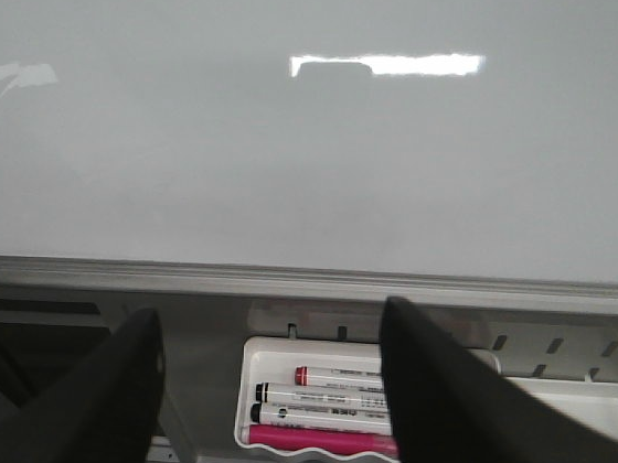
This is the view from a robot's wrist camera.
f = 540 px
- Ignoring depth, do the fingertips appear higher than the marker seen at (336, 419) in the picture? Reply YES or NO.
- YES
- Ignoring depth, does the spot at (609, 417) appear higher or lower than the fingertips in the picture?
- lower
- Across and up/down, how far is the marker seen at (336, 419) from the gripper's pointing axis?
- 0.050 m to the right, 0.228 m down
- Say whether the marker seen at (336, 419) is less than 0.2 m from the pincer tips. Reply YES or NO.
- NO
